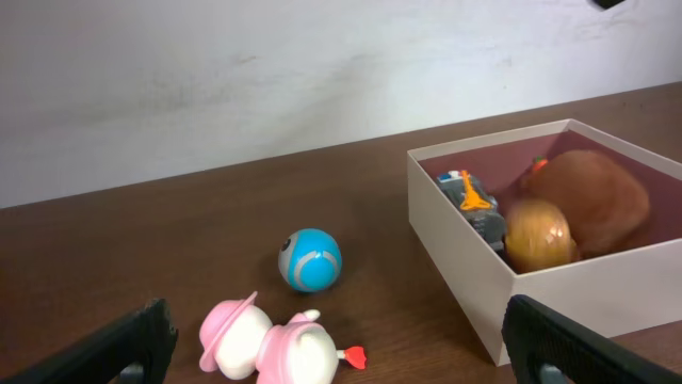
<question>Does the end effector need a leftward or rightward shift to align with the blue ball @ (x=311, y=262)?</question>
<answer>The blue ball @ (x=311, y=262)? left.</answer>
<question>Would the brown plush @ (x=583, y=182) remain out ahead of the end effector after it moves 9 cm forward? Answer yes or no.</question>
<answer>yes</answer>
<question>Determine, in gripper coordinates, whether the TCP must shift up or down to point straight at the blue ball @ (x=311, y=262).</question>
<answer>Move down.</answer>
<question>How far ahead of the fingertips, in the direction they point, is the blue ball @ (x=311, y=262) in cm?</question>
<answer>Around 17.5 cm forward.</answer>
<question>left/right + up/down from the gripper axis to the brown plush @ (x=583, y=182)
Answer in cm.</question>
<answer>Go 21.3 cm right and 5.3 cm down.</answer>
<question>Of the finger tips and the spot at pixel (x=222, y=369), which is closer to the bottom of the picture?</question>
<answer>The spot at pixel (x=222, y=369) is nearer the bottom of the picture than the finger tips.</answer>
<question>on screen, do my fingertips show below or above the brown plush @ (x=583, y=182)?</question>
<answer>In the 2D image, the fingertips are below the brown plush @ (x=583, y=182).</answer>
